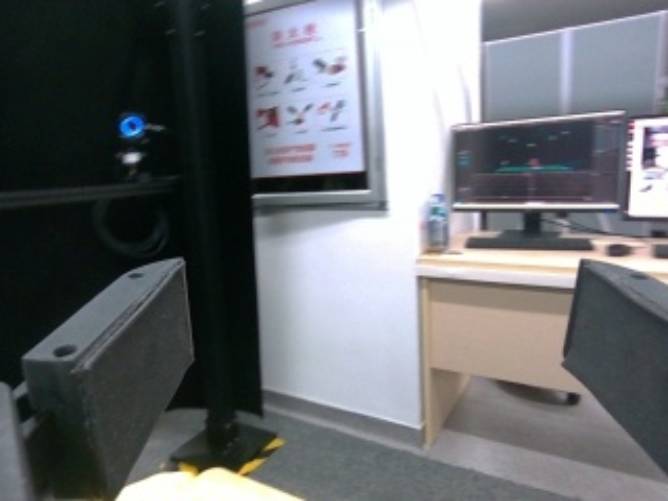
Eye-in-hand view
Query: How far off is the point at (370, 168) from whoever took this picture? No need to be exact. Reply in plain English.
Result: Roughly 1.6 m.
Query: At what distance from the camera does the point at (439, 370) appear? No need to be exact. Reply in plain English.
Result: Approximately 1.8 m.
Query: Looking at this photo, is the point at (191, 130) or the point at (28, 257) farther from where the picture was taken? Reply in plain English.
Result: The point at (191, 130) is farther.
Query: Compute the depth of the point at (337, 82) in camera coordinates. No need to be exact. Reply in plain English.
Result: Approximately 1.6 m.
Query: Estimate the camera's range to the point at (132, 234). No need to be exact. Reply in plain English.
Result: Somewhere near 1.5 m.
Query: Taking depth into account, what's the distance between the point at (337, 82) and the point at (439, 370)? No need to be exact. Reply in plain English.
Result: I get 1.1 m.
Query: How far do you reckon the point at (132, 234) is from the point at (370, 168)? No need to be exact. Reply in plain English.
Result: About 0.8 m, straight-line.
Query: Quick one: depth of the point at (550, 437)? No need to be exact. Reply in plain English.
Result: I'd say 1.7 m.
